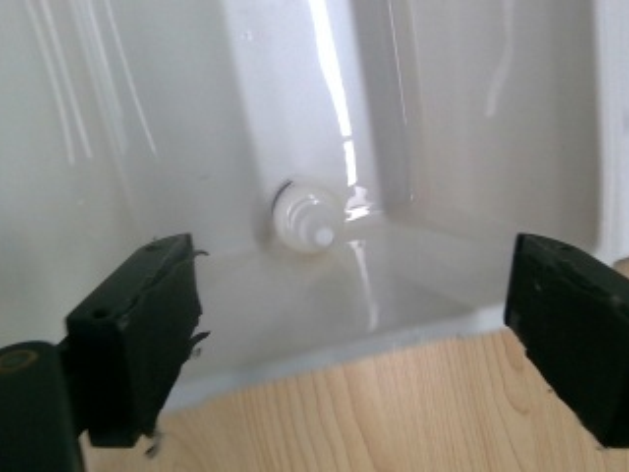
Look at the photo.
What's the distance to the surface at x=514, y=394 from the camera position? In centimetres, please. 27.6 cm
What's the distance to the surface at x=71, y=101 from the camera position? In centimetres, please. 20.6 cm
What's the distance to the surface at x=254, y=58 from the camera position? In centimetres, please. 21.6 cm
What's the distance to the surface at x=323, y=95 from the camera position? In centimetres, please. 22.4 cm
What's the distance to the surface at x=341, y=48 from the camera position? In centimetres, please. 22.1 cm
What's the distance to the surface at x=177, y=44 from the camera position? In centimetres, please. 20.9 cm
